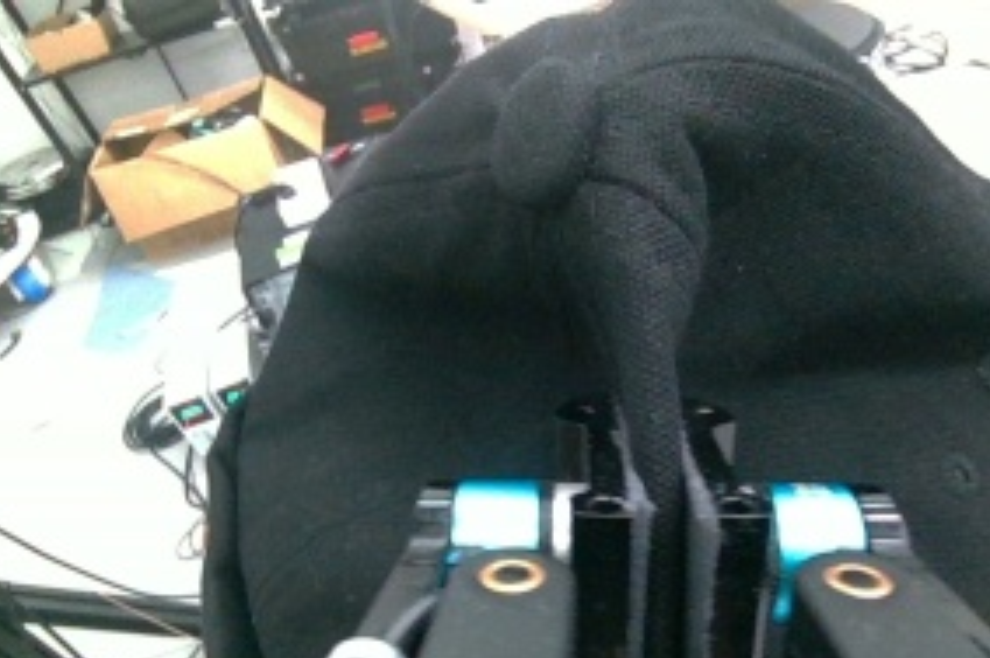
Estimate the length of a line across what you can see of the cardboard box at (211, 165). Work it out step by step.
Real span ≈ 62.6 cm
Edges: (100, 199), (318, 134)
Span in the image = sqrt((318 - 100)^2 + (199 - 134)^2) = 227 px
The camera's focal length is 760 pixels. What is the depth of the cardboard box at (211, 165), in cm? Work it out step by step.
Distance from the camera = focal length * real span / span in the image = 760 * 62.6 / 227 = 209.6 cm
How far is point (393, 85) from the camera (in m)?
2.49
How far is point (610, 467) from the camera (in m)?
0.09
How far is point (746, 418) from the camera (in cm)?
11.7
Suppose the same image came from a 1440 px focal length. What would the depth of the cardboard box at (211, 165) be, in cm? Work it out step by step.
Distance from the camera = focal length * real span / span in the image = 1440 * 62.6 / 227 = 397.1 cm
